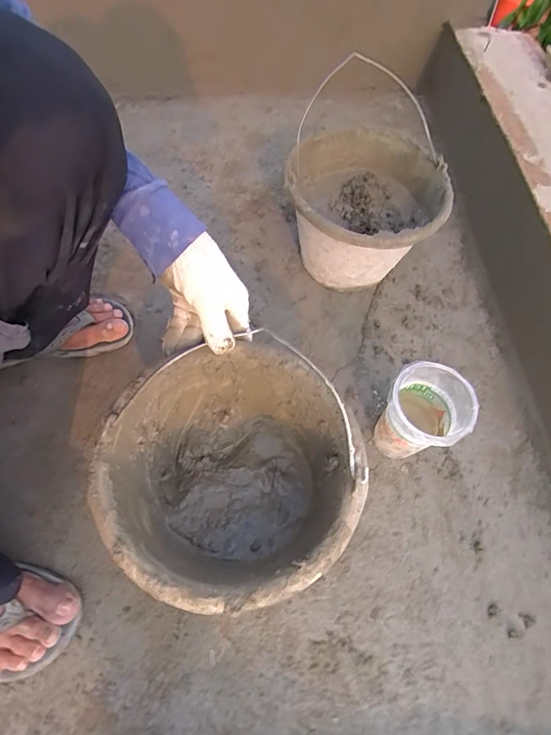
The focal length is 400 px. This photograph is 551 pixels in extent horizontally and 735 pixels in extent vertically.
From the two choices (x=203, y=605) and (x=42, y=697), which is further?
(x=42, y=697)

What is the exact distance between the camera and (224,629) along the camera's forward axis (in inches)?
17.84

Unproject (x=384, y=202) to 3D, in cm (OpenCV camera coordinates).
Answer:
(17.8, -26.8, 64.3)

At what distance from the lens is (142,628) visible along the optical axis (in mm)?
449

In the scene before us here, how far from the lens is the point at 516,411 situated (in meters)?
0.590

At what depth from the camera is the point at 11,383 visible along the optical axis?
0.579 meters

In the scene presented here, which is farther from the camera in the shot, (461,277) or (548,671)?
(461,277)

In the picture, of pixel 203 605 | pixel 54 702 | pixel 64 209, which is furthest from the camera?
pixel 54 702

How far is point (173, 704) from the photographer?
0.419m

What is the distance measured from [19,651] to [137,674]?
12.4 centimetres

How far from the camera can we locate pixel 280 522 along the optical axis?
0.451 meters

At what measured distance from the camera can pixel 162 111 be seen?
2.938ft

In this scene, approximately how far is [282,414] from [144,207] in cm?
27.9

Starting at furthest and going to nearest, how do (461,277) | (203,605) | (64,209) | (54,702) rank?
(461,277)
(54,702)
(203,605)
(64,209)

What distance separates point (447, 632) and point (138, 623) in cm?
35.7

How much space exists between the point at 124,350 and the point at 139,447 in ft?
0.782

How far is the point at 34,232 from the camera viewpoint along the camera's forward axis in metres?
0.278

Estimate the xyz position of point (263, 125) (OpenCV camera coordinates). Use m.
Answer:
(-0.027, -0.541, 0.884)

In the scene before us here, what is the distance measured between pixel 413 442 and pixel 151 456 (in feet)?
0.985

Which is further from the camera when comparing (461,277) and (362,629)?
(461,277)

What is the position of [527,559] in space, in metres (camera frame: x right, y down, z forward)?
(0.320, 0.243, 0.501)

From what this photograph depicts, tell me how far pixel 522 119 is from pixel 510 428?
556mm

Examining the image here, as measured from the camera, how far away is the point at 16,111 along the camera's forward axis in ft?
0.737
